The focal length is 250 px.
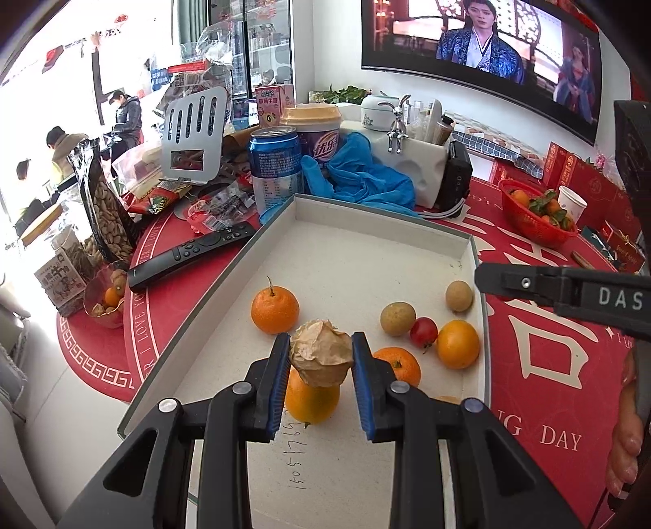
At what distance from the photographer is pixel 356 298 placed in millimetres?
214

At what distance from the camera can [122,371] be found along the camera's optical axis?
0.235 meters

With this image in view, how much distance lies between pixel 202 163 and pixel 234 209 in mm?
81

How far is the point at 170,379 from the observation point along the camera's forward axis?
0.144 metres

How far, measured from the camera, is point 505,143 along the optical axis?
1.046 meters

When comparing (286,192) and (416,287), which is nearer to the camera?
(416,287)

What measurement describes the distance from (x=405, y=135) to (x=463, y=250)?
0.164 metres

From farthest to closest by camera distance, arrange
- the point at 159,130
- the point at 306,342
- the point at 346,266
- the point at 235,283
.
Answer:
1. the point at 159,130
2. the point at 346,266
3. the point at 235,283
4. the point at 306,342

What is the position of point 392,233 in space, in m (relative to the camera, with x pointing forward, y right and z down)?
(0.266, 0.081, -0.050)

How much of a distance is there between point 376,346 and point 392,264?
9.6 centimetres

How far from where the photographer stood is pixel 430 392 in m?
0.152

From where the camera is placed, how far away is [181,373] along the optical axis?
0.510 ft

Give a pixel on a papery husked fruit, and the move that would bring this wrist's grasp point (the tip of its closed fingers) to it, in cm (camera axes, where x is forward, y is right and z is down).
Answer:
(321,352), offset (-2.9, 0.1, -0.4)

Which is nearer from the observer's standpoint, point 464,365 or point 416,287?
point 464,365

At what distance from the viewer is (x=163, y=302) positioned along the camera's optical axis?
21.7 centimetres

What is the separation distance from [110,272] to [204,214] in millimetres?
216

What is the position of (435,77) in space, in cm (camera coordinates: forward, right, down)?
(117.0, 79.9, -138.3)

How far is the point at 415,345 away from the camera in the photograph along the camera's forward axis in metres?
0.179
